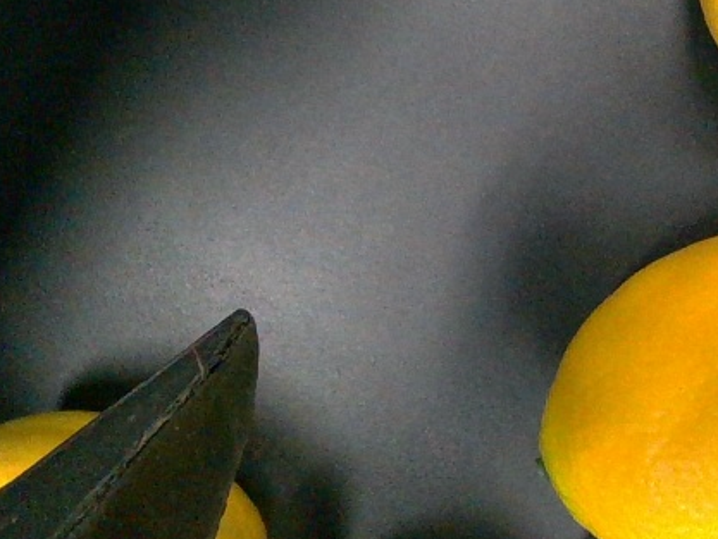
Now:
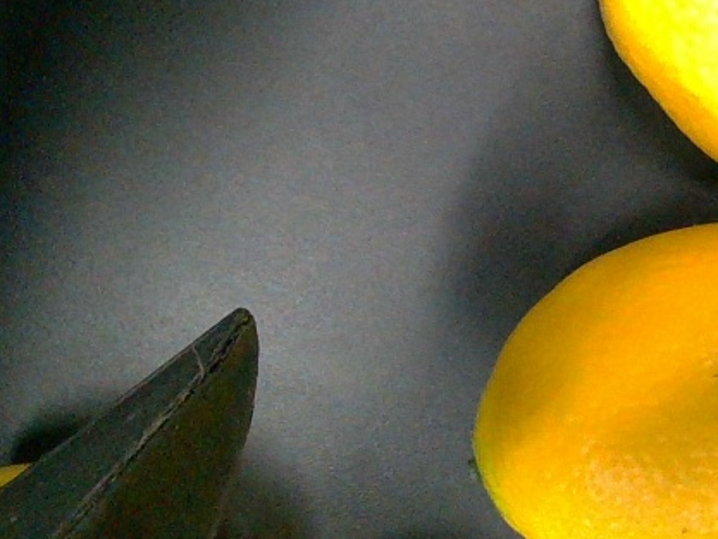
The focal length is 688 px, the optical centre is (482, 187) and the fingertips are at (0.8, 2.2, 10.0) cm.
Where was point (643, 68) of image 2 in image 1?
out of view
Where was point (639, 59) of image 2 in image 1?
out of view
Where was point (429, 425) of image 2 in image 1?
[480, 406]
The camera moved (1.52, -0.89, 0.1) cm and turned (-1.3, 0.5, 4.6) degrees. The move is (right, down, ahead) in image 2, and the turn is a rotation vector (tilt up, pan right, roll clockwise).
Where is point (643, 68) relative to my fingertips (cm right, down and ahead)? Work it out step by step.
In image 1: out of view, so can't triangulate
Estimated depth ≈ 12.2 cm
Right of the camera = (x - centre x) × depth / focal length = (643 - 482) × 12.2 / 688 = 2.9 cm
Down from the camera = (y - centre y) × depth / focal length = (68 - 187) × 12.2 / 688 = -2.1 cm
Offset = (right, down, depth) - fingertips = (2.9, -2.1, 12.2) - (0.8, 2.2, 10.0) = (2.1, -4.3, 2.2) cm
Would closing now pinch that exact spot? no
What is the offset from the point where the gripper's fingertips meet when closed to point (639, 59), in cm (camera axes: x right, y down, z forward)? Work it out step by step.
In image 1: out of view, so can't triangulate
Estimated depth ≈ 12.1 cm
Right of the camera = (x - centre x) × depth / focal length = (639 - 482) × 12.1 / 688 = 2.8 cm
Down from the camera = (y - centre y) × depth / focal length = (59 - 187) × 12.1 / 688 = -2.3 cm
Offset = (right, down, depth) - fingertips = (2.8, -2.3, 12.1) - (0.8, 2.2, 10.0) = (2.0, -4.5, 2.1) cm
Would closing now pinch that exact spot? no
